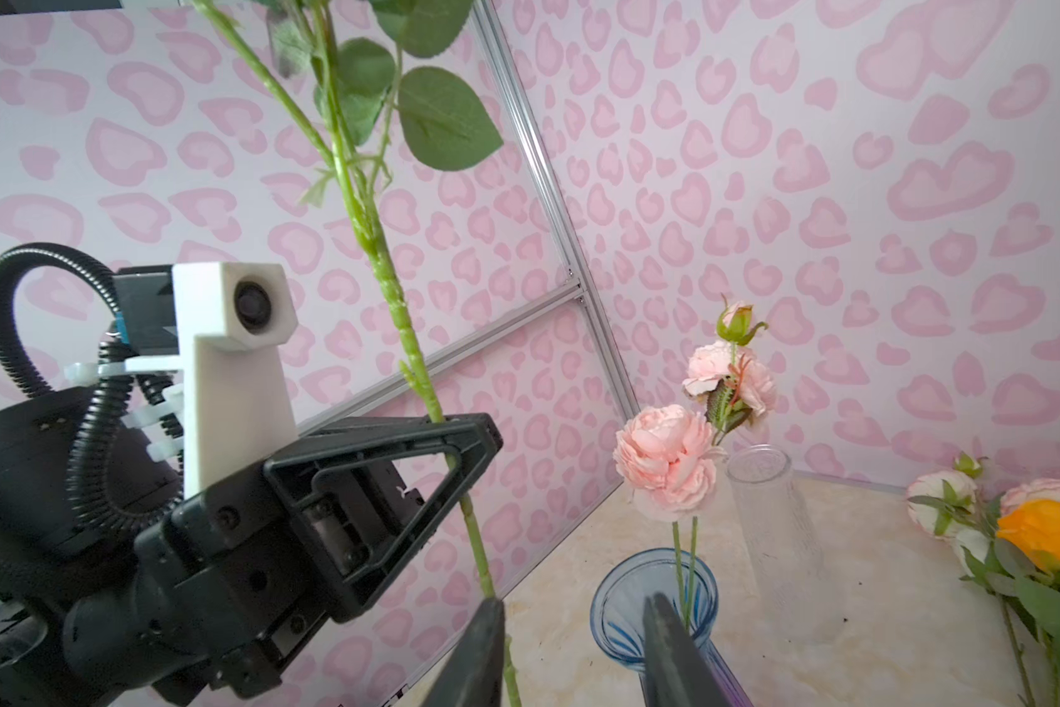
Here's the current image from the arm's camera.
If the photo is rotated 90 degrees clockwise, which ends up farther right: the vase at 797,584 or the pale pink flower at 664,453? the pale pink flower
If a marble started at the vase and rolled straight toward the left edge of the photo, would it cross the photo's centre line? yes
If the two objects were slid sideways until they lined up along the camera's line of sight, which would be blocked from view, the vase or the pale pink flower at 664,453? the vase
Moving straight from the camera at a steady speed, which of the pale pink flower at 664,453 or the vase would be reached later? the vase
